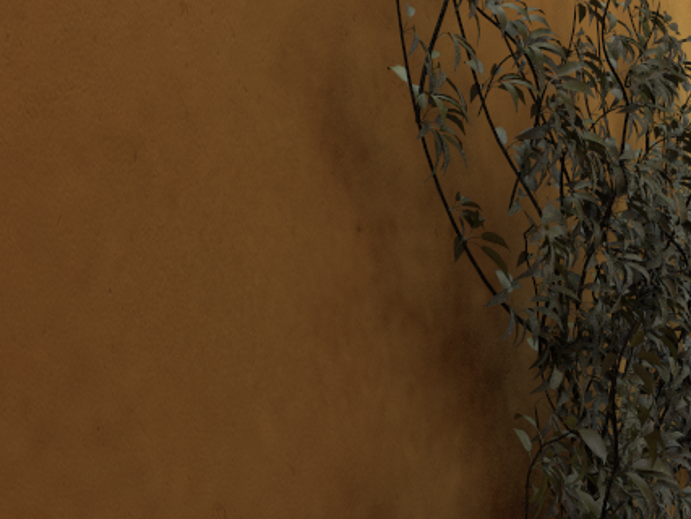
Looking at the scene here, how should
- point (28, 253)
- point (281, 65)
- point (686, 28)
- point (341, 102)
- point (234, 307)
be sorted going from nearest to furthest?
point (28, 253) → point (234, 307) → point (281, 65) → point (341, 102) → point (686, 28)

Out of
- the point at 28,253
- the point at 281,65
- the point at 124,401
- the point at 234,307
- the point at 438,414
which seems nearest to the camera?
the point at 28,253

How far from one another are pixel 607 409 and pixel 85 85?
950 millimetres

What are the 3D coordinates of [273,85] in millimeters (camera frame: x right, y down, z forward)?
(-115, -281, 2354)

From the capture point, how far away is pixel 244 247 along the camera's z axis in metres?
2.22

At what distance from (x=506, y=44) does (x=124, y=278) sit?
1.34 metres

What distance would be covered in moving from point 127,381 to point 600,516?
835 mm

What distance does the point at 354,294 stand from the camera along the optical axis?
2503 mm

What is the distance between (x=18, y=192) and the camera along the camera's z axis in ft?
5.90

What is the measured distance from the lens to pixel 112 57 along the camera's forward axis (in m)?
2.00

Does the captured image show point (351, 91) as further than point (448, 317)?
No

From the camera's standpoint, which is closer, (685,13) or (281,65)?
(281,65)

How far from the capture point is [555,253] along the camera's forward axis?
2.46 m

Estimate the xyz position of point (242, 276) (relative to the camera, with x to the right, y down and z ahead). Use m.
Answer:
(-0.15, 0.03, 2.20)

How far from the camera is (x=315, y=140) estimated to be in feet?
8.05

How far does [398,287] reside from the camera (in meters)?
2.65

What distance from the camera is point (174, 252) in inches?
81.1

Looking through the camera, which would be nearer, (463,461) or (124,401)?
(124,401)

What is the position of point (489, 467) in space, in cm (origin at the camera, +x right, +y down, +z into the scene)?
(29, 42, 291)

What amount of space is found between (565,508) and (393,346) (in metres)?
0.43

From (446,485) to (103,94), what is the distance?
44.3 inches

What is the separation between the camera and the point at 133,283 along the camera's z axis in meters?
1.97

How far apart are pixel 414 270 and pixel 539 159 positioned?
1.14ft
